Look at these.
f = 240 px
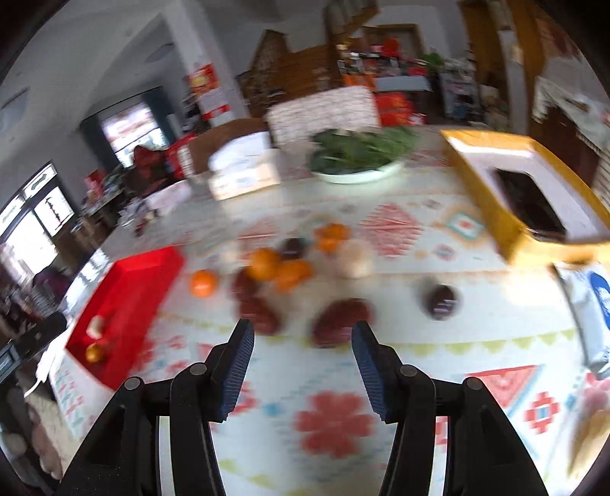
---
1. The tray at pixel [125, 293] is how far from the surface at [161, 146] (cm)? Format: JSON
{"estimate_cm": 681.4}
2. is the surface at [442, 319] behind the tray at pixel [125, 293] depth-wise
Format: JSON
{"estimate": false}
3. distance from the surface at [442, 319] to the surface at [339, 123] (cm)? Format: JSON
{"estimate_cm": 82.4}
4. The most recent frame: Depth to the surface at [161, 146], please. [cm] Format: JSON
{"estimate_cm": 509.2}
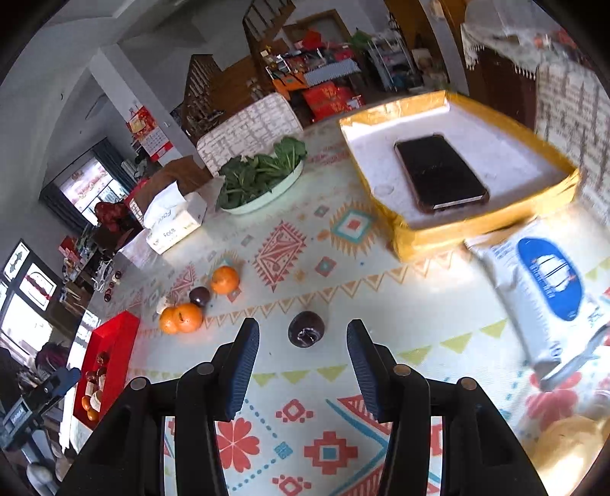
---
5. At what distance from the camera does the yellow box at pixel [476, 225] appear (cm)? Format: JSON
{"estimate_cm": 13.8}
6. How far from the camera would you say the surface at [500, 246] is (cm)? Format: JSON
{"estimate_cm": 12.2}
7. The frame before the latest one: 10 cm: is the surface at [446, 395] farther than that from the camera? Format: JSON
{"estimate": false}
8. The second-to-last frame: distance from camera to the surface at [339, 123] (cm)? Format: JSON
{"estimate_cm": 75.4}
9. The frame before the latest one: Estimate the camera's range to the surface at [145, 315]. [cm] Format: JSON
{"estimate_cm": 25.5}
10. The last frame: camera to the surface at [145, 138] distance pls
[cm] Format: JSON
{"estimate_cm": 196.3}
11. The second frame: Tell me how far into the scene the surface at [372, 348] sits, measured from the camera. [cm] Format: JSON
{"estimate_cm": 8.8}
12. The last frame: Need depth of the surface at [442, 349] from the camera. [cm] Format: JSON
{"estimate_cm": 12.7}
